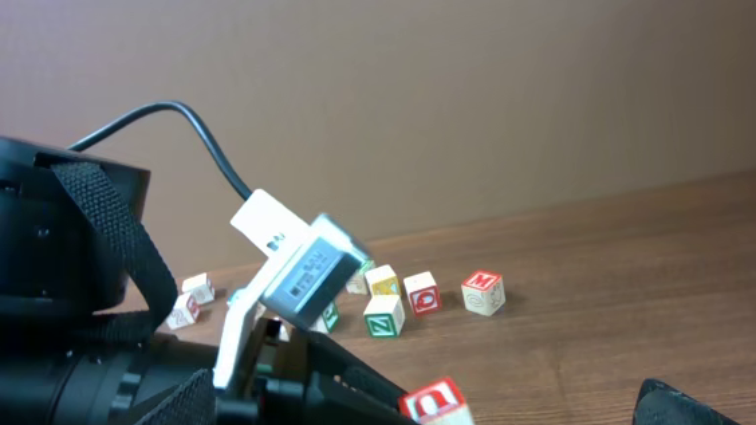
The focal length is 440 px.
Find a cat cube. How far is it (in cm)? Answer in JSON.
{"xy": [484, 295], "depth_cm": 41.9}
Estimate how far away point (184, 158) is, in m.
0.606
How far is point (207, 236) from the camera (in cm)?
65.7
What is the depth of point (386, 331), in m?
0.429
